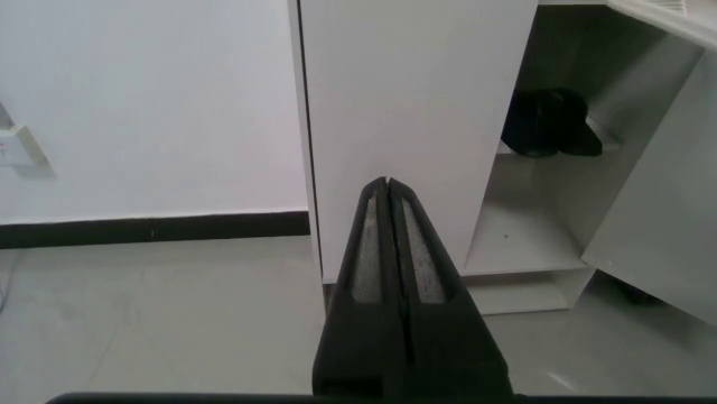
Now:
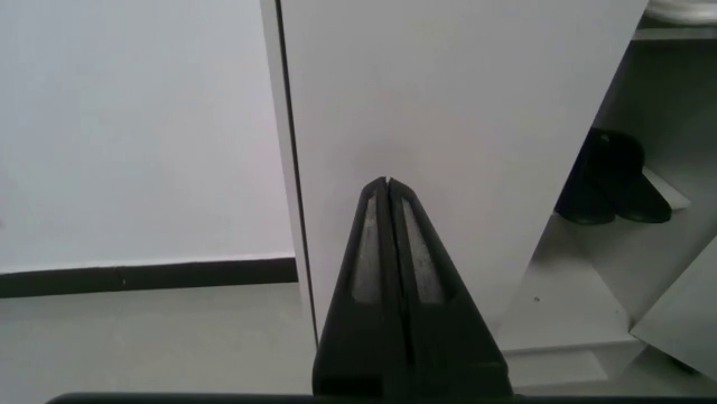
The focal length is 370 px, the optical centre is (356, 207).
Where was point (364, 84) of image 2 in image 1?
[362, 31]
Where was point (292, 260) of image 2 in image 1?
[306, 215]
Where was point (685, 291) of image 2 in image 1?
[615, 212]
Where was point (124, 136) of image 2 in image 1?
[165, 99]
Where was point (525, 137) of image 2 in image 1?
[477, 74]
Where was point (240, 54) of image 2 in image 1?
[262, 29]
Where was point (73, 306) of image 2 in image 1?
[112, 254]
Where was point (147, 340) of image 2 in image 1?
[178, 279]
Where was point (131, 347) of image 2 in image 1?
[165, 284]
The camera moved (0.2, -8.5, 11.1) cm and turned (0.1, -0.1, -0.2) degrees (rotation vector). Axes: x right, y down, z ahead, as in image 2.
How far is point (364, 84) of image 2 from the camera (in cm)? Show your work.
In image 1: (362, 31)
Lens distortion: small
With the camera's turn undone = (362, 31) rotated by (-0.1, 0.1, 0.2) degrees = (363, 32)
Disparity in y = 32 − 84 = -52 px
Pixels from centre = 32 − 207 = -175 px
Depth = (focal length × move down − pixels from centre × move ahead) / disparity = (370 × (-8.5) − (-175) × 11.1) / (-52) = (-3145 − (-1942.5)) / (-52) = -1202.5 / (-52) = 23.1 cm
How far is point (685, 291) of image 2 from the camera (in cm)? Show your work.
In image 1: (615, 212)
Lens distortion: small
With the camera's turn undone = (615, 212) rotated by (-0.1, 0.1, 0.2) degrees = (616, 214)
Disparity in y = 214 − 291 = -77 px
Pixels from centre = 214 − 207 = 7 px
Depth = (focal length × move down − pixels from centre × move ahead) / disparity = (370 × (-8.5) − 7 × 11.1) / (-77) = (-3145 − 77.7) / (-77) = -3222.7 / (-77) = 41.9 cm
